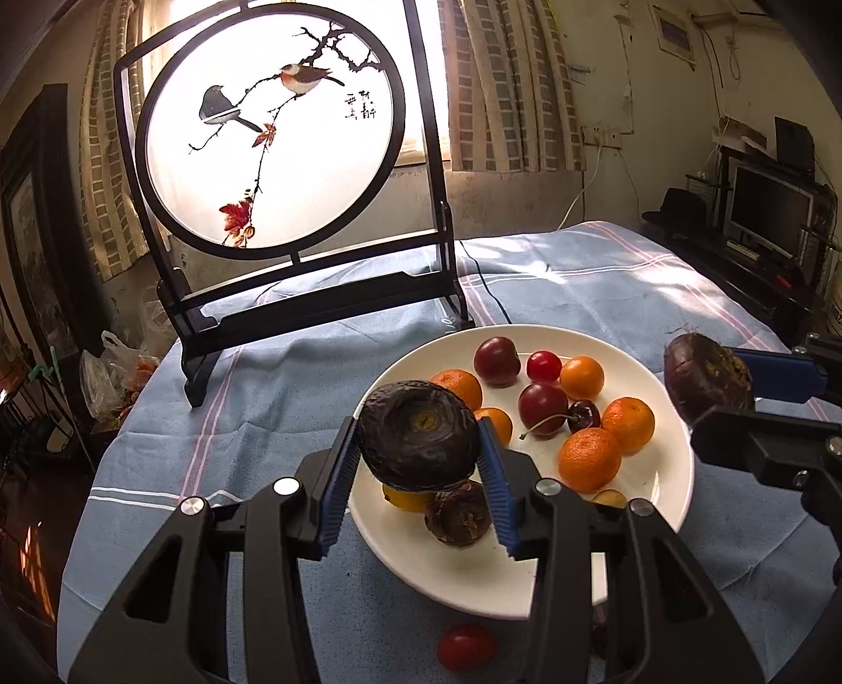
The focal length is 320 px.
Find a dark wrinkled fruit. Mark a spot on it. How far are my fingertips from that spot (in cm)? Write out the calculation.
Where the fingertips would meet: pixel (415, 430), depth ≈ 13.1 cm
Dark wrinkled fruit: pixel (419, 434), depth ≈ 10.6 cm
Forward = object depth - fingertip depth = 10.6 - 13.1 = -2.5 cm
Right of the fingertips ≈ 0.1 cm
Down from the fingertips ≈ -0.5 cm
Distance = sqrt(forward^2 + right^2 + down^2) = sqrt((-2.5)^2 + 0.1^2 + (-0.5)^2) = 2.6 cm
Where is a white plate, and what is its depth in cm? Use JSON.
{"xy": [674, 463], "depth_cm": 16.2}
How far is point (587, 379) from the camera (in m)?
0.23
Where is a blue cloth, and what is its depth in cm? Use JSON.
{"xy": [253, 400], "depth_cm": 30.1}
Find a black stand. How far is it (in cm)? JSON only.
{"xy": [269, 142], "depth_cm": 25.8}
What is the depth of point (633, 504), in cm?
6.3
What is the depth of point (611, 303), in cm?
37.2
